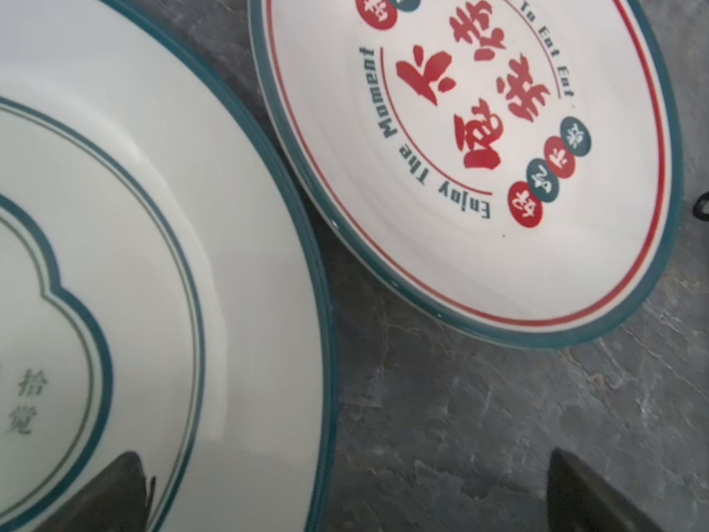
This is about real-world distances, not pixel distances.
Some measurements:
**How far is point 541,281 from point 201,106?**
about 13.5 cm

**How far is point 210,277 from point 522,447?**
about 12.7 cm

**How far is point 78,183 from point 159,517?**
about 8.3 cm

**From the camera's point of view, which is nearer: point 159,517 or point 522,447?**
point 159,517

